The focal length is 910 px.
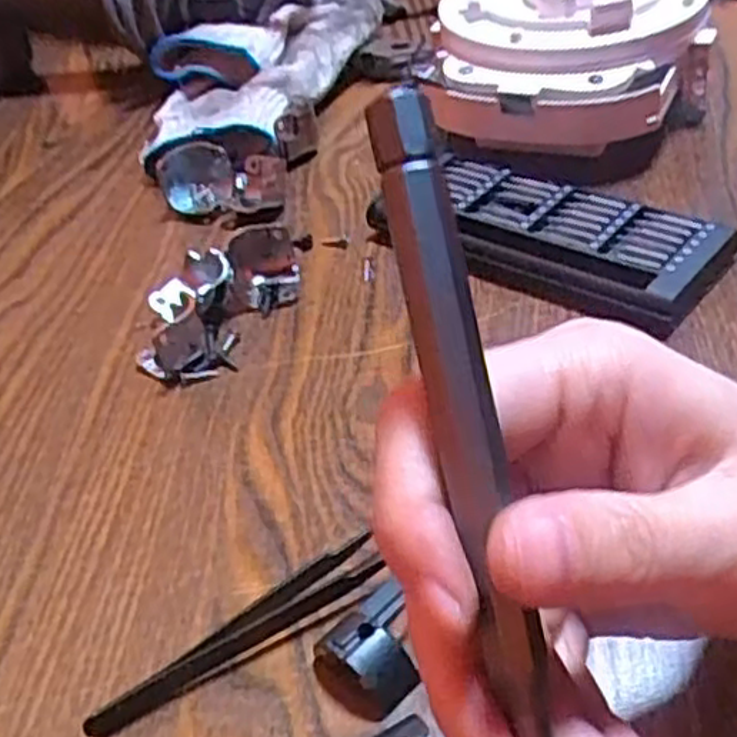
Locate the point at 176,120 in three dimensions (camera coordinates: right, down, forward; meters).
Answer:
(-0.109, -0.142, 0.544)

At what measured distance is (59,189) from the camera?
0.520 m

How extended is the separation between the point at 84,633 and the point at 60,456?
8.9 centimetres

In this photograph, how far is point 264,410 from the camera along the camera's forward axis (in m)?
0.357

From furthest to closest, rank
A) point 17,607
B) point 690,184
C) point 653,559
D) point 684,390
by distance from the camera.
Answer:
1. point 690,184
2. point 17,607
3. point 684,390
4. point 653,559

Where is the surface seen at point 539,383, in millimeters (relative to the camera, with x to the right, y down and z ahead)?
(29, 3, 156)

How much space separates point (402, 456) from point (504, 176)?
0.316 meters

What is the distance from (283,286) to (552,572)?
0.301 meters

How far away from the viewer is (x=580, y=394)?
157mm

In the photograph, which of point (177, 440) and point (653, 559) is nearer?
point (653, 559)

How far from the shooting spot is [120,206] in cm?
49.8

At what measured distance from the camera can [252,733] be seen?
25.3cm

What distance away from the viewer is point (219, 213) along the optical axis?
0.478 meters

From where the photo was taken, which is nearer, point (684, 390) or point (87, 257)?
point (684, 390)

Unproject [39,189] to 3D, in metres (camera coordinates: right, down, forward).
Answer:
(-0.180, -0.098, 0.524)

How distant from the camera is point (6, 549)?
12.71 inches

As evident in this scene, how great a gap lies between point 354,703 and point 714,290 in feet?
0.737

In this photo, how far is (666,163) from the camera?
44.3 centimetres

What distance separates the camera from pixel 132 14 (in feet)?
2.033

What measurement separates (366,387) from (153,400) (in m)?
0.086

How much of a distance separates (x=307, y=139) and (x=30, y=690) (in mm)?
329

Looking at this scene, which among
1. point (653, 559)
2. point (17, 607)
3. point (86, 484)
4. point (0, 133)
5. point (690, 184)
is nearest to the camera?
point (653, 559)

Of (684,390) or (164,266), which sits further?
(164,266)
